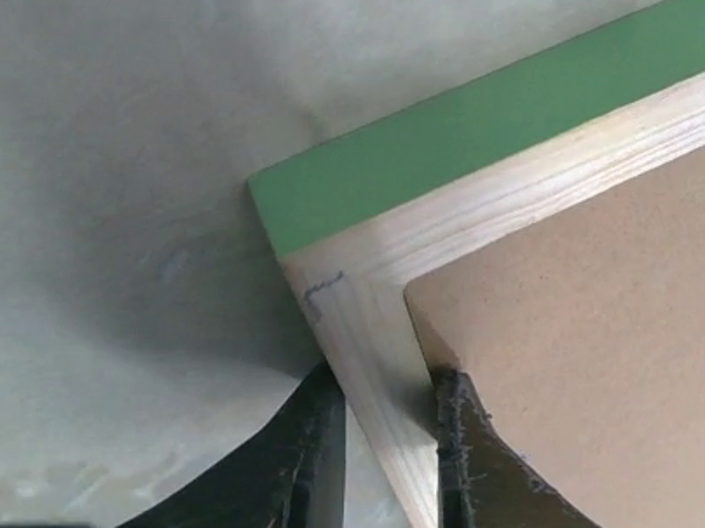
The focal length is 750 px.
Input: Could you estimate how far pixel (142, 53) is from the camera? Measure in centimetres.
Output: Approx. 9.8 cm
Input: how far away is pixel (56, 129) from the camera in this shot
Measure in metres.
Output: Approx. 0.101 m
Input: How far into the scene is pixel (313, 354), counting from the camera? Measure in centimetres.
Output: Approx. 14.7 cm
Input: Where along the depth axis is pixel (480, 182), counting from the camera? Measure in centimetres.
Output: Approx. 11.3 cm
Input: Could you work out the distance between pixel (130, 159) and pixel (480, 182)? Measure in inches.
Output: Approx. 2.0 in
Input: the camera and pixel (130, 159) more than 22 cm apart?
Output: No
